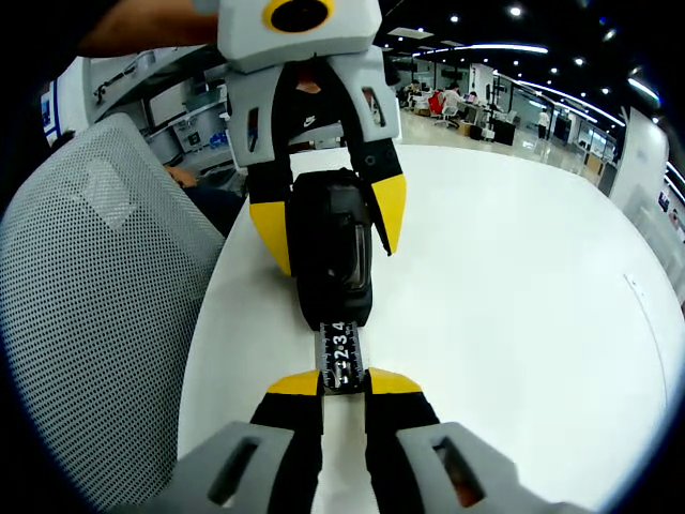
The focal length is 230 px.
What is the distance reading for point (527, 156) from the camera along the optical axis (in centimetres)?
296.2

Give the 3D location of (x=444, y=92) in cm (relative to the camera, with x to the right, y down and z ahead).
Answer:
(210.6, -369.4, 344.3)

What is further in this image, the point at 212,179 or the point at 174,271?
the point at 212,179

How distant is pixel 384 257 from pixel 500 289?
108 millimetres

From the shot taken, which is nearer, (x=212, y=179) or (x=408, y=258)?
(x=408, y=258)

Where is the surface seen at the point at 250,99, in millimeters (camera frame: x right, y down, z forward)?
(-52, -91, 91)

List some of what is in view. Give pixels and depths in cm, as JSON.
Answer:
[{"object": "exposed blade", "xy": [339, 347], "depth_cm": 12.7}]

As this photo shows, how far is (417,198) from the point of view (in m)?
0.268

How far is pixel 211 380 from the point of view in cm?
12.1

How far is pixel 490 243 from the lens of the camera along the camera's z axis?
20.3cm

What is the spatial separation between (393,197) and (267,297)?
0.121 metres

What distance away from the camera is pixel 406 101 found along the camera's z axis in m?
4.636

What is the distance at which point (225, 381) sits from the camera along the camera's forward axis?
0.122 meters

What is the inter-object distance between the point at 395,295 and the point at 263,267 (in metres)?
0.118

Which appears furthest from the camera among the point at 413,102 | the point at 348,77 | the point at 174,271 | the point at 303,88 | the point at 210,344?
the point at 413,102

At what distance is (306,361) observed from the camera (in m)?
0.134

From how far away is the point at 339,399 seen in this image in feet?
0.378

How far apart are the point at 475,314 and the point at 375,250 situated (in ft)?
0.342
